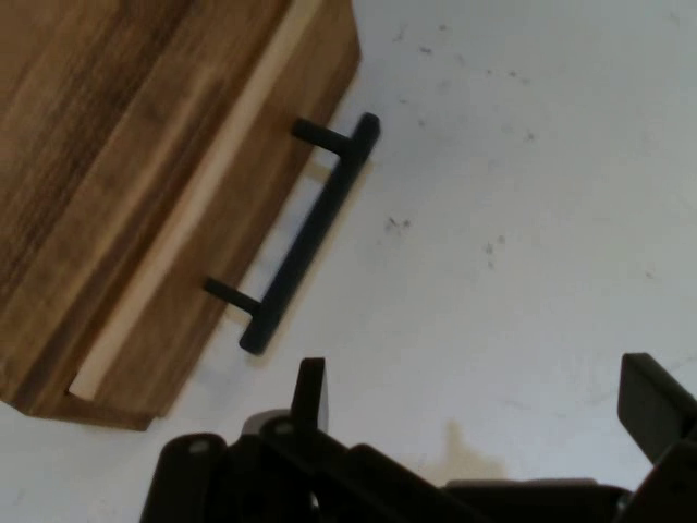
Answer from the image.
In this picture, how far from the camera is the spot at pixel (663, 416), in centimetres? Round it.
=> ~15 cm
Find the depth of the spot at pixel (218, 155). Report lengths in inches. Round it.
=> ~16 in
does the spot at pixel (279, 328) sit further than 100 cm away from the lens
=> no
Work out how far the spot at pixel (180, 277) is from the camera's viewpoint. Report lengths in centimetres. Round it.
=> ~40 cm
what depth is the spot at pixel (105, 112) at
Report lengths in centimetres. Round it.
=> ~40 cm
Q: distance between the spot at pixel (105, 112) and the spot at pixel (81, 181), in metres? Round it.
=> ~0.05 m
